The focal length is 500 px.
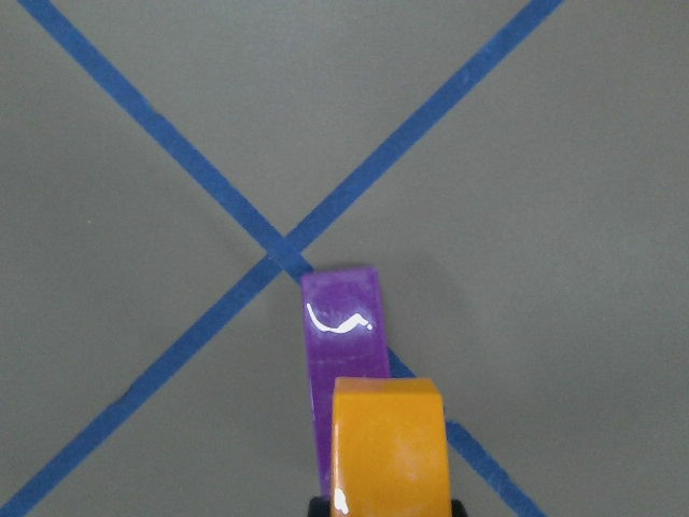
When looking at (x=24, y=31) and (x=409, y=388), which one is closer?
(x=409, y=388)

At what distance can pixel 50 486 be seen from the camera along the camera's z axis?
223 millimetres

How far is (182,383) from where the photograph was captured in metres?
0.220

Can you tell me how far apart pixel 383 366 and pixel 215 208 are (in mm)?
98

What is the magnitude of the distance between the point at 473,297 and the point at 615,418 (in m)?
0.084

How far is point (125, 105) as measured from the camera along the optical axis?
21.3 cm

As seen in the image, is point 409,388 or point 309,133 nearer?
point 409,388

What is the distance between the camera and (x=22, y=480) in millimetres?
222

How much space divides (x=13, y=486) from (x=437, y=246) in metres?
0.218

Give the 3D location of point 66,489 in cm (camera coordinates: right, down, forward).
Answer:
(-12.6, 10.5, 22.3)

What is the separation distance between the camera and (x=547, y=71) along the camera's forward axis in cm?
21.3

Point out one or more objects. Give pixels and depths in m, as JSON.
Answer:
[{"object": "orange trapezoid", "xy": [390, 443], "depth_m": 0.134}]

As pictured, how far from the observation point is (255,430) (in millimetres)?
221

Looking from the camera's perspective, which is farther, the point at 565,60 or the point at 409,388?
the point at 565,60

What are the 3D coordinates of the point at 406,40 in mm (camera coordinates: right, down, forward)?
(26, -92, 213)

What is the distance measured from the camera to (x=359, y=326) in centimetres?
19.3

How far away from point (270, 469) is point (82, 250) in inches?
4.99

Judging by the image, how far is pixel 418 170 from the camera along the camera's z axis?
0.215 meters
